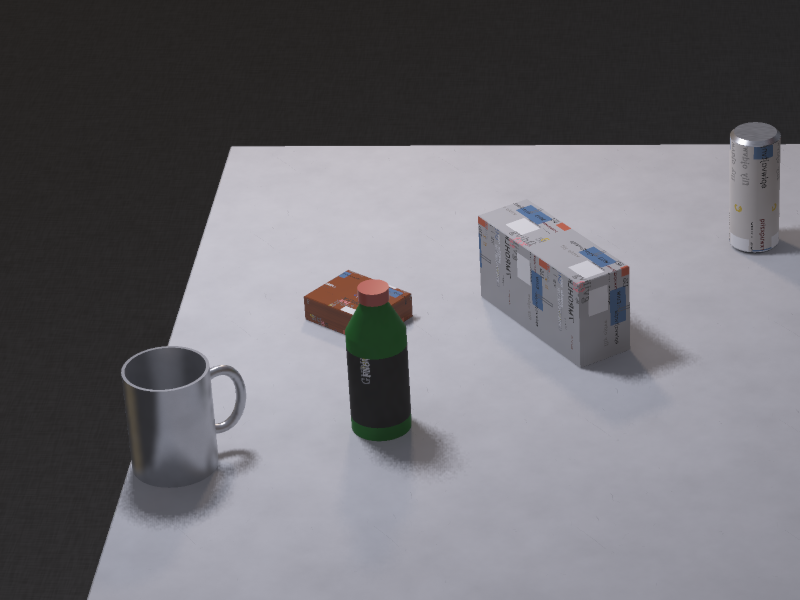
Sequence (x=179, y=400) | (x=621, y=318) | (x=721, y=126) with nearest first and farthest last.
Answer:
(x=179, y=400), (x=621, y=318), (x=721, y=126)

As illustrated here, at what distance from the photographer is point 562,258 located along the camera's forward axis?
9.231ft

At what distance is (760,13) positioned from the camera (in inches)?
206.93

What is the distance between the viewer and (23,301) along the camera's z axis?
14.567ft

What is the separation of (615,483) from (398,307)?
1.221 ft

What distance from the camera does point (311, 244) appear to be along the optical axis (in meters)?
3.07

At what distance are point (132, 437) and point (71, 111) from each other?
2.45 m

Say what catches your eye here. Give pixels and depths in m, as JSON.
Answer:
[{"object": "bottle", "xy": [377, 366], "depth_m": 2.674}, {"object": "can", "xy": [754, 187], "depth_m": 2.958}]

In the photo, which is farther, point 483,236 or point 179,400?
point 483,236

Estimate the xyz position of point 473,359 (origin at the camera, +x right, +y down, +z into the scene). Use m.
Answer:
(0.074, 0.060, 2.841)

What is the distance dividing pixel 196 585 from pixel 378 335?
12.15 inches

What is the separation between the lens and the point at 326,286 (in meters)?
2.93

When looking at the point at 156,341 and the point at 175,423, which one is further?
the point at 156,341

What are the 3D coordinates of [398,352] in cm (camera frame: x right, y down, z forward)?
(-0.1, 5.0, 267.7)

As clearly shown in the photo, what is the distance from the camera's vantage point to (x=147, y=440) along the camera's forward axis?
2643 mm

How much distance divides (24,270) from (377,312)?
195.6 cm

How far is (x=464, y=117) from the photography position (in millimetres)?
4935

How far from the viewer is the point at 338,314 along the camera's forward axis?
288.8 cm
